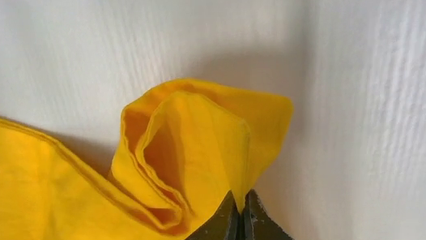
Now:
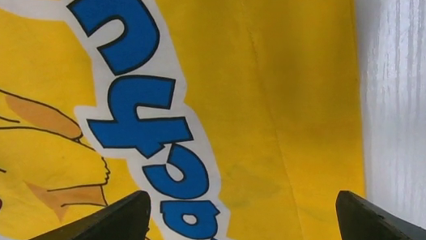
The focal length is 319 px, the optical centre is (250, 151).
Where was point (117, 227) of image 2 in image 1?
on the gripper
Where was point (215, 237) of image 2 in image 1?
out of view
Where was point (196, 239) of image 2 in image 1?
out of view
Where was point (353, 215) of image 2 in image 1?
on the gripper
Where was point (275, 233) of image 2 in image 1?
out of view
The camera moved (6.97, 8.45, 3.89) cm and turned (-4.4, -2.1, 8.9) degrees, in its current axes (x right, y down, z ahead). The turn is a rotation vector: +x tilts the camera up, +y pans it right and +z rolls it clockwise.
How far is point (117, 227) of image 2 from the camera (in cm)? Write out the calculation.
In image 1: it moves with the camera, so can't triangulate
Depth by eye ≈ 11.0 cm
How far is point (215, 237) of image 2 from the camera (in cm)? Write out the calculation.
In image 1: out of view, so can't triangulate
Depth by eye ≈ 24.2 cm
